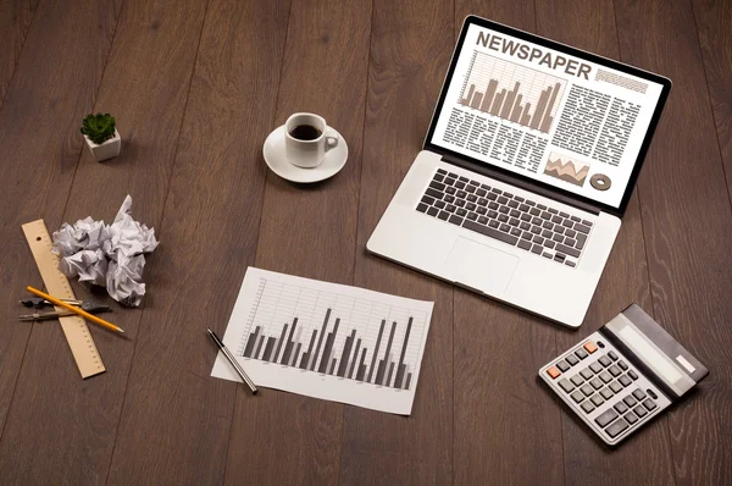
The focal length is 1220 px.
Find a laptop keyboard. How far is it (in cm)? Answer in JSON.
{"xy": [505, 217], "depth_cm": 199.8}
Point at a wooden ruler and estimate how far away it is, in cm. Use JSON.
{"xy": [64, 292], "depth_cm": 189.4}
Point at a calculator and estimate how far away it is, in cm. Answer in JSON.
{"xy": [624, 375], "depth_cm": 183.9}
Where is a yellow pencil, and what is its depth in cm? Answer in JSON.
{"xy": [75, 309], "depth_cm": 186.1}
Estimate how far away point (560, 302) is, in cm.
192.0
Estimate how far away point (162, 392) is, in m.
1.816
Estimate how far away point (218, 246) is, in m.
1.969
